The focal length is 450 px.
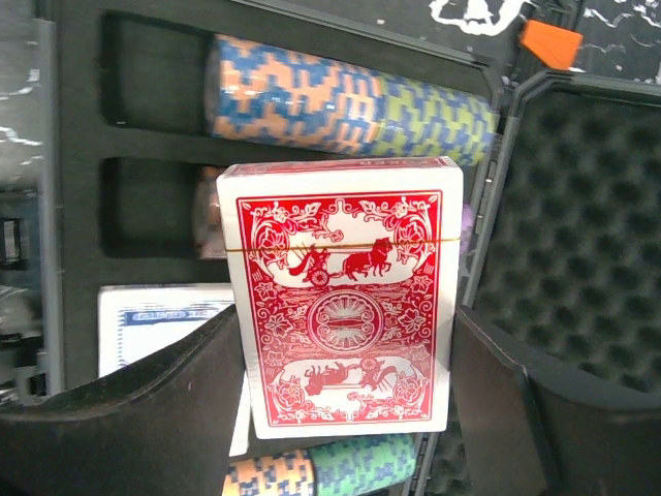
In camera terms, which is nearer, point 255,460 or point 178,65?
point 178,65

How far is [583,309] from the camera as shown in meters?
0.266

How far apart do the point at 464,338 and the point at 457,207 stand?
0.114 ft

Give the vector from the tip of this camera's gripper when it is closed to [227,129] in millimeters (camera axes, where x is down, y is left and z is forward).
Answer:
(-65, 41, 29)

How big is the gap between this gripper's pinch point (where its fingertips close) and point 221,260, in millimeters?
74

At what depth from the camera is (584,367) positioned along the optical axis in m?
0.273

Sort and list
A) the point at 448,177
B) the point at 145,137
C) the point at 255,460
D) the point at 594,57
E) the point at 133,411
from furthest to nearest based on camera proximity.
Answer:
the point at 594,57 > the point at 255,460 > the point at 145,137 > the point at 448,177 > the point at 133,411

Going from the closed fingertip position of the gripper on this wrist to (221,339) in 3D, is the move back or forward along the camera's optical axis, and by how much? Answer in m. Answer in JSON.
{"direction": "back", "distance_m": 0.037}

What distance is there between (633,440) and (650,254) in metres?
0.251

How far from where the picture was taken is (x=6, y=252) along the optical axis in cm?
17.7

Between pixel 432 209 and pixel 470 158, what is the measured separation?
12.3 cm

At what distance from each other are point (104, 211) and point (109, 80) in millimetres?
51

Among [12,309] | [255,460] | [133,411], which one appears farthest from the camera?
[255,460]

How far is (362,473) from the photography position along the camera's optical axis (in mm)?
261

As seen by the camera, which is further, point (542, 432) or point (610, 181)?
point (610, 181)

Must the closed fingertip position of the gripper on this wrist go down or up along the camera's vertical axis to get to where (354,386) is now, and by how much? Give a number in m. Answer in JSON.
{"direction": "down", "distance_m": 0.025}

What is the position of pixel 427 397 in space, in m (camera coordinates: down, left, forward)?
(0.048, -0.031, 0.142)

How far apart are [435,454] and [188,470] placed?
0.889 ft

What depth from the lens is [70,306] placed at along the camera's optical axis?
0.601 ft

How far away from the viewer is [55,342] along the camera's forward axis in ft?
0.608

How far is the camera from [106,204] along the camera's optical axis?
0.187 meters

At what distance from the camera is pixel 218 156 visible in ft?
0.618

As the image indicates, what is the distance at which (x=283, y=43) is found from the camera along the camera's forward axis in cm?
18.4

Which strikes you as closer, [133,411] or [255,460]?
[133,411]

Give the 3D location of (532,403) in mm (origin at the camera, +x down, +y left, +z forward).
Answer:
(26, -34, 74)

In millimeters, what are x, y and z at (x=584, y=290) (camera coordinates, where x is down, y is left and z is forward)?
(26, -155, 264)
